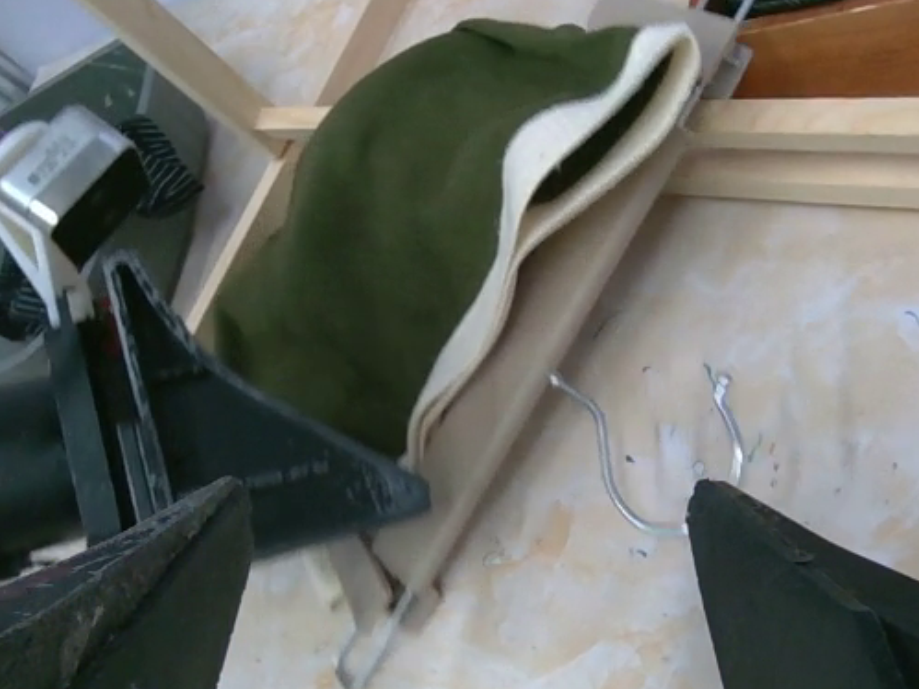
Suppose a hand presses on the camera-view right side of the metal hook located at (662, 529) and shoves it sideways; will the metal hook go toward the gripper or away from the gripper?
toward the gripper
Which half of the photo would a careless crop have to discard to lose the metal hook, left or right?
right
